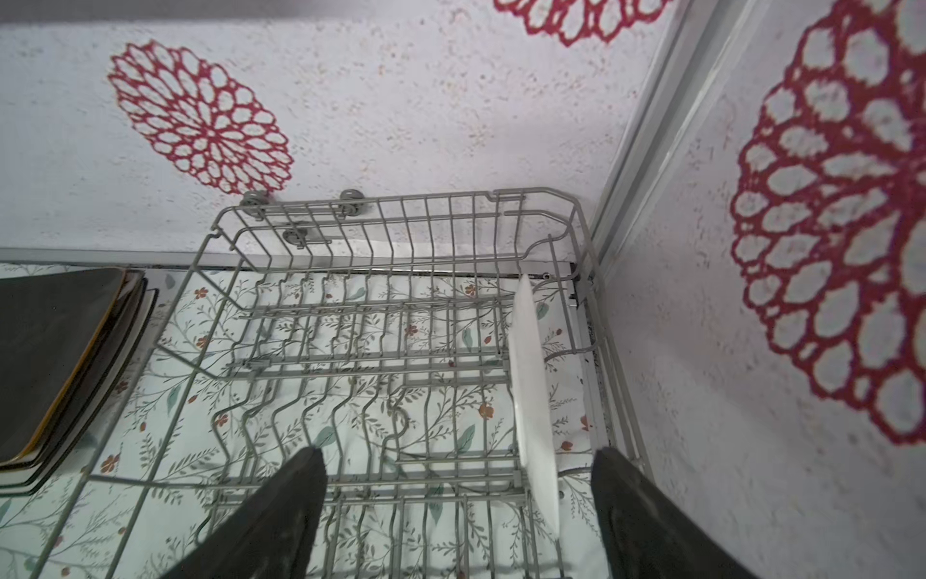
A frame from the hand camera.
Relative to my fingertips, how far to the side is the dish rack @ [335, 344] (cm)? Return JSON. Count right as positive.
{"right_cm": -15}
How far must the jaws travel forward to reach the level of the dish rack (cm)? Return JSON.
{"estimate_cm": 26}
